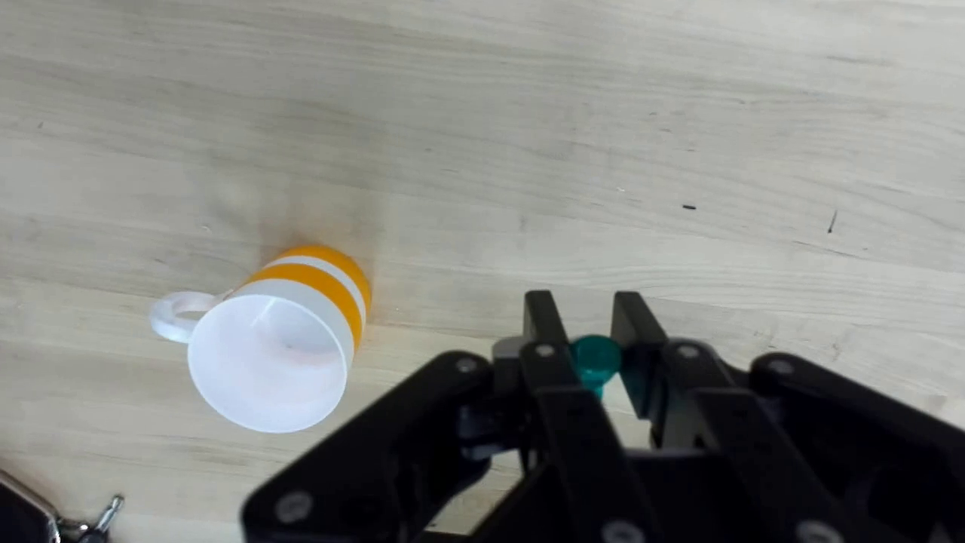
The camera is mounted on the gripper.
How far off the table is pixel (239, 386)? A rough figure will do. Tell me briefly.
Relative to the table, the height of pixel (239, 386) is 73 mm.
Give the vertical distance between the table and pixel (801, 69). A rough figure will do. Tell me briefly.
Relative to the table, the height of pixel (801, 69) is 0 mm.
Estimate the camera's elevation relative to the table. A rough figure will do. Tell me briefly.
The camera is 310 mm above the table.
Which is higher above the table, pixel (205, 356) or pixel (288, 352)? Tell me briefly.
The one that's higher is pixel (205, 356).
